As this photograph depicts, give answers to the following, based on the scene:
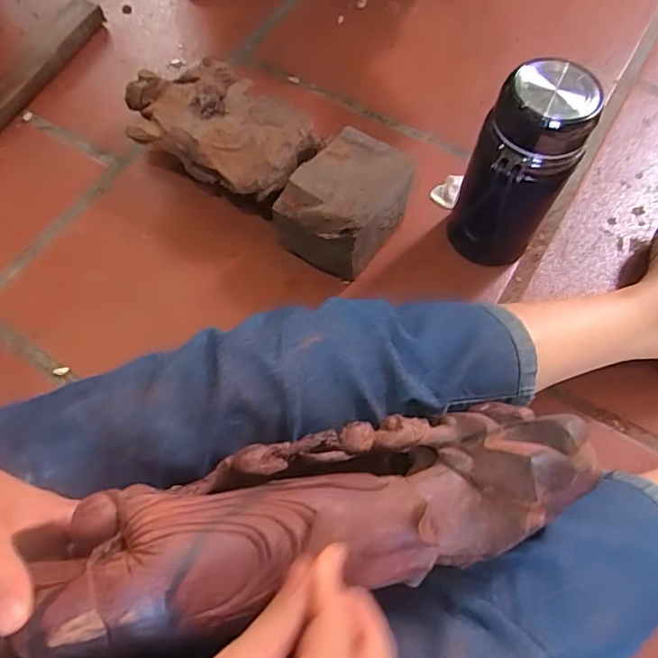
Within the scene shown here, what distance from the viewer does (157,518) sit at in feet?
0.859

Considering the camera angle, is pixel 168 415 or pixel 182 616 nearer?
pixel 182 616

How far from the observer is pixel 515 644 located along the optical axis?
321mm

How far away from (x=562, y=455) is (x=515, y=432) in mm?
34

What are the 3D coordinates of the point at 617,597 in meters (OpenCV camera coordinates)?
(0.203, 0.189, 0.364)

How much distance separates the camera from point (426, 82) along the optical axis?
76.1cm

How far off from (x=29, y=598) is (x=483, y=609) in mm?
263

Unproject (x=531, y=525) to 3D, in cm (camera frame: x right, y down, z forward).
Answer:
(11.9, 11.5, 30.3)

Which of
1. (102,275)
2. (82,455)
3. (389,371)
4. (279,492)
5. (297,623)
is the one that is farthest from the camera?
(102,275)

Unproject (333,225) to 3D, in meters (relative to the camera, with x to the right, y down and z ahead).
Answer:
(0.004, -0.106, 0.531)

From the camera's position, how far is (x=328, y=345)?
0.364m

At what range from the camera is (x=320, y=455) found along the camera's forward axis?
0.356m

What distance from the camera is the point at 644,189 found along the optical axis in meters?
0.657

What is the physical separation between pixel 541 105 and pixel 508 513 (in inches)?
13.70

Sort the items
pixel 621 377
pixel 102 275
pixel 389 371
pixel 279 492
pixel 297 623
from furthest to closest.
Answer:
pixel 102 275, pixel 621 377, pixel 389 371, pixel 279 492, pixel 297 623

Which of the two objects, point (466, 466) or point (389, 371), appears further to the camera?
point (389, 371)

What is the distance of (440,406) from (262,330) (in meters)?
0.145

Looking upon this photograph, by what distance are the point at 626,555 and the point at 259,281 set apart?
0.440 meters

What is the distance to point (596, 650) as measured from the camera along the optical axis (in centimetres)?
35.8

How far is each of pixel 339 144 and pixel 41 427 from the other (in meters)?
0.408

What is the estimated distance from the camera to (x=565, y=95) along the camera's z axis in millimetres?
450

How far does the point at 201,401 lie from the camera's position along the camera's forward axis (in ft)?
1.122

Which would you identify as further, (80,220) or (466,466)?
(80,220)
